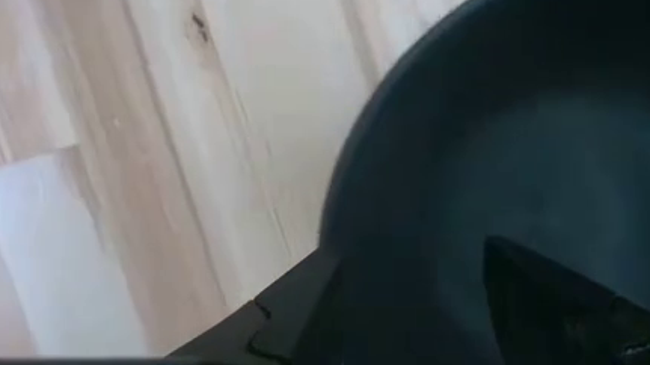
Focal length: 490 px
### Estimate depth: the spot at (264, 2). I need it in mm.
About 179 millimetres

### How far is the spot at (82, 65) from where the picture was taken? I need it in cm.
About 18.7 centimetres

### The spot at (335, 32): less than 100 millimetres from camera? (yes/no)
No

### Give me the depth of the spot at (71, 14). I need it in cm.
About 18.5 centimetres

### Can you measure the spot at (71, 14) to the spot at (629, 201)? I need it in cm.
About 20.9 centimetres

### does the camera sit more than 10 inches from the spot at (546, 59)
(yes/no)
No

